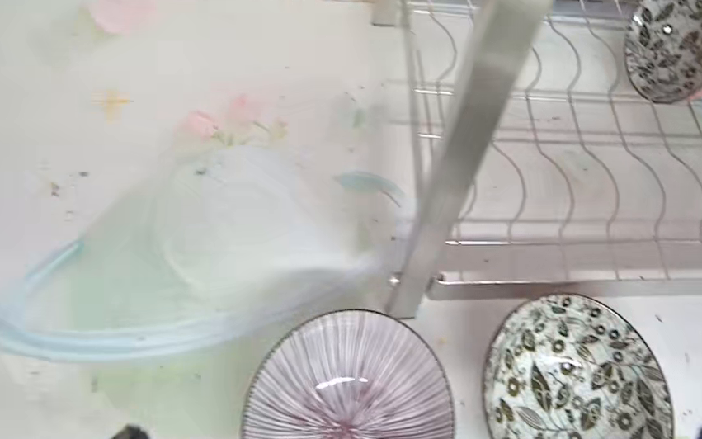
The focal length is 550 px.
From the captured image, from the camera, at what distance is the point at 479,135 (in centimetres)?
21.9

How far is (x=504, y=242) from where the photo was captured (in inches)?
16.83

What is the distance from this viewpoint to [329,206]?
43.5 centimetres

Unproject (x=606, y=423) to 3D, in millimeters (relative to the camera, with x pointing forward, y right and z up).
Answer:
(359, 168, -123)

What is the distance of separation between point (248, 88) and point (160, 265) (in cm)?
15.4

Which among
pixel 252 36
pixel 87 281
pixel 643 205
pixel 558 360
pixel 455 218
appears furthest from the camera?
pixel 252 36

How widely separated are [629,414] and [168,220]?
0.337 metres

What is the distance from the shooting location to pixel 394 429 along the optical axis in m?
0.356

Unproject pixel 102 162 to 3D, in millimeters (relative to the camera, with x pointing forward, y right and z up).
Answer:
(442, -181, 42)

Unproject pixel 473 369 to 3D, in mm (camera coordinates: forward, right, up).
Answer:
(389, 86, -94)

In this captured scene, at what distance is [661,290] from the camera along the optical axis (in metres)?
0.415

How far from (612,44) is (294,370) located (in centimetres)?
42.4

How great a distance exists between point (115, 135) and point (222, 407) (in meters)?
0.211

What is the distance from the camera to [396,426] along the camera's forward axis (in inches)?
14.03

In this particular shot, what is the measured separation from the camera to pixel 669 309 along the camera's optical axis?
1.351 ft

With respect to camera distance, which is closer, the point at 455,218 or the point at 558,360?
the point at 455,218

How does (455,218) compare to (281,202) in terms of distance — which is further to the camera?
(281,202)

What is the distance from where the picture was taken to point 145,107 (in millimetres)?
464

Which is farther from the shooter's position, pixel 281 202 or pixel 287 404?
pixel 281 202

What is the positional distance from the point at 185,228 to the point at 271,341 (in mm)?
100

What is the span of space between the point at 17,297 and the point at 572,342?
0.364 metres

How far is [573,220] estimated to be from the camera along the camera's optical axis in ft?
1.441

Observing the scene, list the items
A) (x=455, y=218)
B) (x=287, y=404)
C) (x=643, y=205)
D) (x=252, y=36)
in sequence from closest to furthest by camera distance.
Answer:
(x=455, y=218), (x=287, y=404), (x=643, y=205), (x=252, y=36)
